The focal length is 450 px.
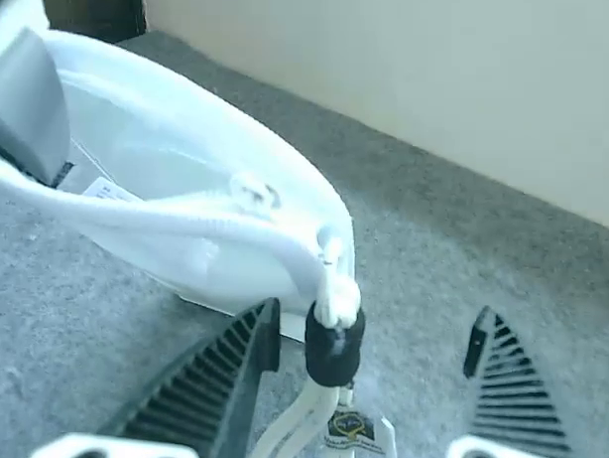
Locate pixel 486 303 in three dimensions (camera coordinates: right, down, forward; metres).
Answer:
(0.129, 0.053, 0.316)

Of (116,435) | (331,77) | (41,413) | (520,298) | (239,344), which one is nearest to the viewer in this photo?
(116,435)

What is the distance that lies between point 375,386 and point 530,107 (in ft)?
0.88

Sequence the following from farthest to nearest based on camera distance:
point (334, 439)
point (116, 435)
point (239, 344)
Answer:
point (334, 439), point (239, 344), point (116, 435)

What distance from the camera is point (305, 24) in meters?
0.48

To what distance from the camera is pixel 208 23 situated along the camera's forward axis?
57.5 cm

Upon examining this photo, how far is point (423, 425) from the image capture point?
251 millimetres

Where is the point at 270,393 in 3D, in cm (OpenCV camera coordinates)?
(-2.0, 9.5, 26.0)

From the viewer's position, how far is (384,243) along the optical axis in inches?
14.01

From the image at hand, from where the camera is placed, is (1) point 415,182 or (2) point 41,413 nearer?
(2) point 41,413

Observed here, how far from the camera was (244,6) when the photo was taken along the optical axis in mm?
522

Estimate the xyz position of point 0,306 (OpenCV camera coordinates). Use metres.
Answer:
(-0.199, 0.051, 0.298)

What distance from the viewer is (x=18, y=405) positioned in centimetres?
25.0

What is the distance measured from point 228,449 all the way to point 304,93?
0.49 meters

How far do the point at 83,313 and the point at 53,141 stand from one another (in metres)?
0.19

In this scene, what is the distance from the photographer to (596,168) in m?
0.37

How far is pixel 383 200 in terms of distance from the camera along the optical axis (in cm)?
39.7

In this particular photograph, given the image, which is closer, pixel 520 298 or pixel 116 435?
pixel 116 435

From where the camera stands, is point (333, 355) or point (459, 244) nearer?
point (333, 355)

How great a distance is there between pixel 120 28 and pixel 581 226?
65.2 centimetres

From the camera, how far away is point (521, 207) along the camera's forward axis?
0.40m

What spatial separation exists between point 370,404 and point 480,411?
186 millimetres

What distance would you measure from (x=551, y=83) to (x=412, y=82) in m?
0.12
